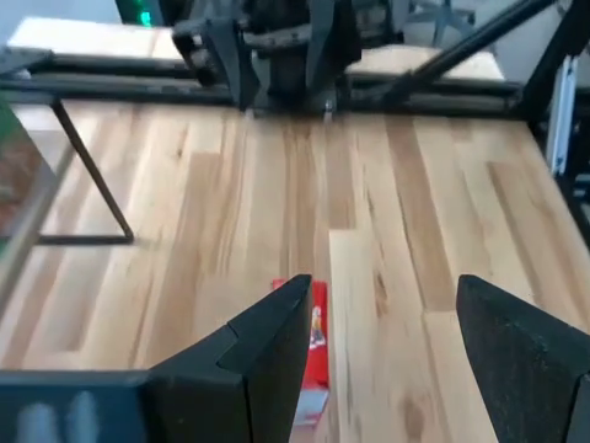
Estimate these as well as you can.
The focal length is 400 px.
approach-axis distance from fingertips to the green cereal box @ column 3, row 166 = 12.8 cm
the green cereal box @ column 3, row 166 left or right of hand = left
